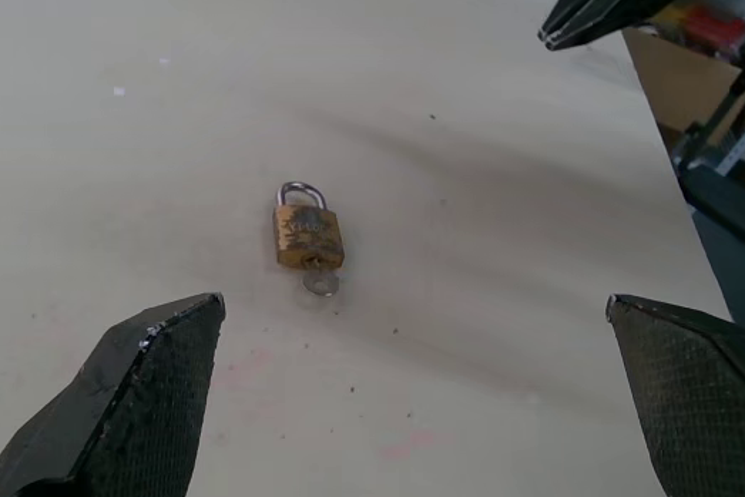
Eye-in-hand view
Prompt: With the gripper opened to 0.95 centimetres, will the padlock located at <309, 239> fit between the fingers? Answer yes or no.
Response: no

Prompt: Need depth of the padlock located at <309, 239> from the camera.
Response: 192 millimetres

